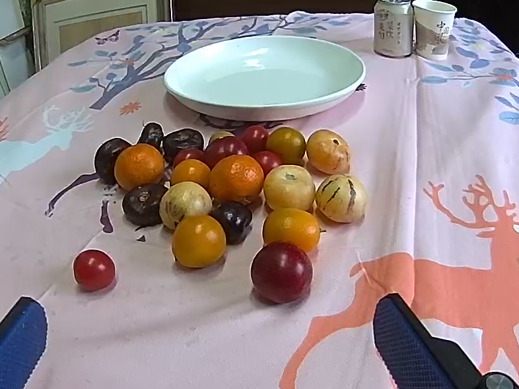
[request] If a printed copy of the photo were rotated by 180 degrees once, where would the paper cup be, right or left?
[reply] left
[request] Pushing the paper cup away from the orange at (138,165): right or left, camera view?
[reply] right
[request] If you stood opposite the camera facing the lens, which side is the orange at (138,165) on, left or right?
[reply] right
